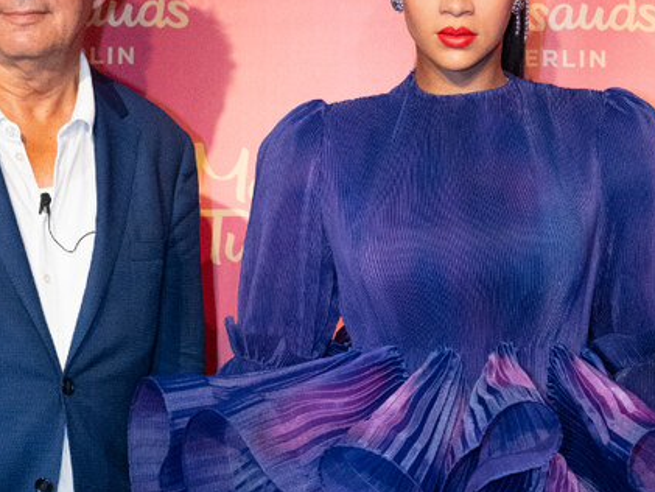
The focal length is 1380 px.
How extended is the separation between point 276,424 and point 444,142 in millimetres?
553

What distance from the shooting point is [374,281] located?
2097 mm

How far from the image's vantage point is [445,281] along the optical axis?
206 centimetres

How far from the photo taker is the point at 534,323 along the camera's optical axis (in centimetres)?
204

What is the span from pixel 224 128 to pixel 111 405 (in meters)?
0.96

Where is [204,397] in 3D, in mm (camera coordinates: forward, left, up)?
(1960, 173, -214)

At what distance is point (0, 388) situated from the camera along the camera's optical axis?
2.05 metres

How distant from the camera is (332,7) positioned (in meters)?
2.93

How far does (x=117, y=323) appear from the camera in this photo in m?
2.14

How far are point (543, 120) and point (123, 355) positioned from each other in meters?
0.75

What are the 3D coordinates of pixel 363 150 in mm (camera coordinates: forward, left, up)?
(2203, -58, 151)

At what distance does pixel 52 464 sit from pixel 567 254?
82 cm

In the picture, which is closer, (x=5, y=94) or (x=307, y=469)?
(x=307, y=469)

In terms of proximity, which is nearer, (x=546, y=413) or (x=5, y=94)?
(x=546, y=413)

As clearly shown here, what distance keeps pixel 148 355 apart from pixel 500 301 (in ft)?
1.87

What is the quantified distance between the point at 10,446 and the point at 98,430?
0.13 m

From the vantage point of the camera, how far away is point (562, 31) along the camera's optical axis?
9.55 feet

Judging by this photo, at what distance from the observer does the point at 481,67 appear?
2220 millimetres

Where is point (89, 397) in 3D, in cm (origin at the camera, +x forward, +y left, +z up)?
(210, 36, -23)

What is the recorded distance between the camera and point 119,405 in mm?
2136
